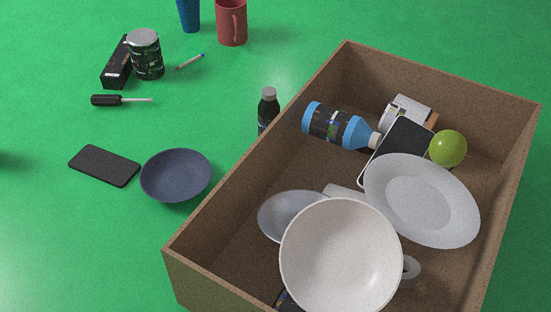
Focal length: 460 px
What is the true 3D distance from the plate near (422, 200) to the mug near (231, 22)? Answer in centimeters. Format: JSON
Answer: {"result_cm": 70.0}
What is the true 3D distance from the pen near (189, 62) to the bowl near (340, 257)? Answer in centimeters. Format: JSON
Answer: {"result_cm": 70.7}
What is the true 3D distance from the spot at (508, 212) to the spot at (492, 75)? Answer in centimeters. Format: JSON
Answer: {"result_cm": 61.2}
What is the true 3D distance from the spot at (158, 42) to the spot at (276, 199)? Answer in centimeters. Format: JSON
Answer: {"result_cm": 52.3}
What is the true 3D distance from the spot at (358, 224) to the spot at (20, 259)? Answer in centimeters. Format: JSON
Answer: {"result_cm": 58.7}
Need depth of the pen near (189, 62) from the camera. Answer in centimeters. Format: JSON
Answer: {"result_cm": 118.3}
